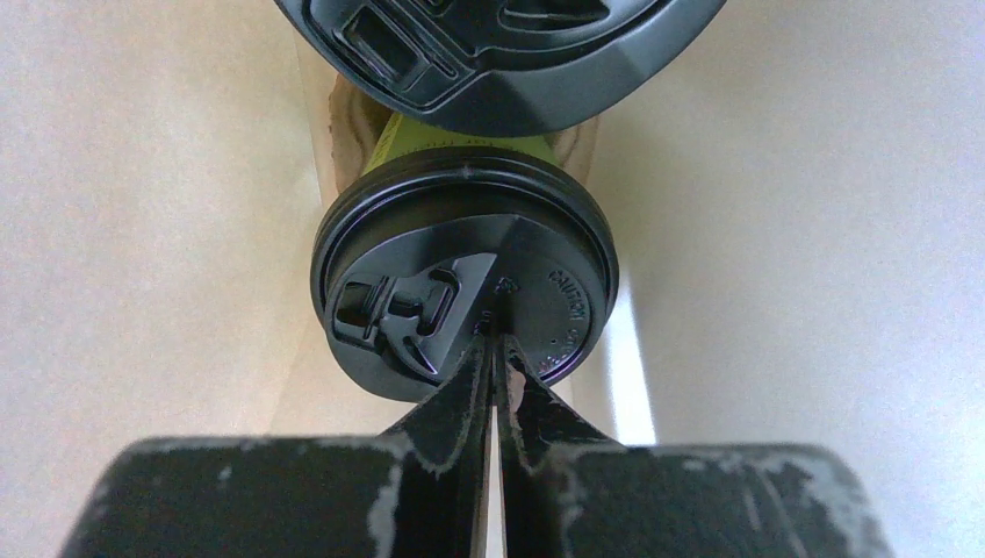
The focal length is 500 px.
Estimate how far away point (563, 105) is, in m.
0.114
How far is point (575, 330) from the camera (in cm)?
15.5
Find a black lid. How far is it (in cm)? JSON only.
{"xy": [462, 243], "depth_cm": 13.4}
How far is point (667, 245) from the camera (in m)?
0.241
